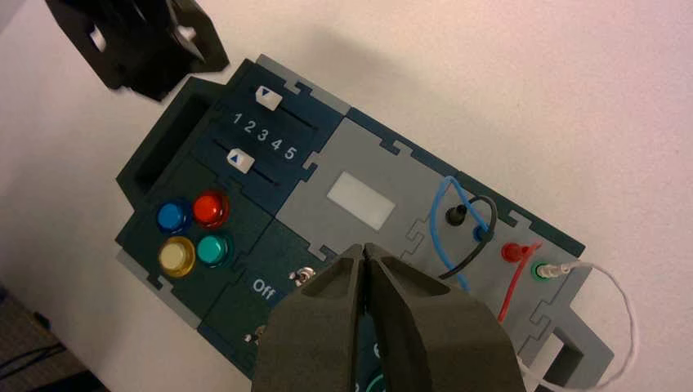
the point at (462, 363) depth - 7 centimetres
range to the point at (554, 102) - 34 centimetres
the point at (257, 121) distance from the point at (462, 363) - 26 centimetres
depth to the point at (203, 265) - 28 centimetres
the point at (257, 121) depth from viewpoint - 29 centimetres
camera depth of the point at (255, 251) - 27 centimetres
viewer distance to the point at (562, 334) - 23 centimetres
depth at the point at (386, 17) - 38 centimetres
